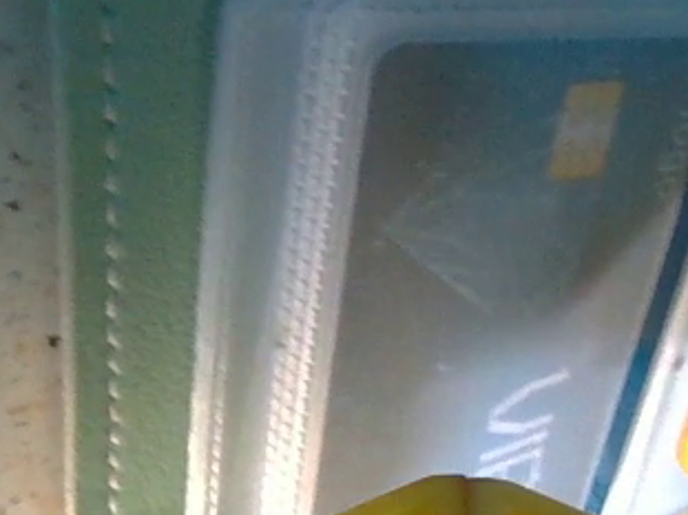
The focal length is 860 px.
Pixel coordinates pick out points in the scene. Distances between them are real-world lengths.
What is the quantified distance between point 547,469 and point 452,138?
59 millimetres

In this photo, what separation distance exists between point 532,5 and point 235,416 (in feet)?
0.16

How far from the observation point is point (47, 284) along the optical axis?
0.08 meters

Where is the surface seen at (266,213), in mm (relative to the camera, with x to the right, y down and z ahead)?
(-6, -4, 75)

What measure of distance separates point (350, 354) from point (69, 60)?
0.04 meters

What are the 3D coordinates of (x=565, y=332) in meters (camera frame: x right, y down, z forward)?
(0.027, 0.009, 0.104)

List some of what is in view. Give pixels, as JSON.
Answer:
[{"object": "clear sleeve", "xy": [279, 237]}]

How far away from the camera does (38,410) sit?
0.283 feet

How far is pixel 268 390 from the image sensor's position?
0.09 meters

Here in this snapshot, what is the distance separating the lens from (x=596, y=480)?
128 mm

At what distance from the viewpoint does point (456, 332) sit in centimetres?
9.3

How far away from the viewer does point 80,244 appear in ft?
0.24

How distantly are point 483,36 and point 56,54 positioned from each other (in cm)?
3.5

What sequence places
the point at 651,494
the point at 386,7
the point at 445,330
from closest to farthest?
the point at 386,7
the point at 445,330
the point at 651,494

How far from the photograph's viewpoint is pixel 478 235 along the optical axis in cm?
8.7

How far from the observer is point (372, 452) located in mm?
97

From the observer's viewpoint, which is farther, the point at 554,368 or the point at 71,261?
the point at 554,368

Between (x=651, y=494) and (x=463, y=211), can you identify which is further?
(x=651, y=494)
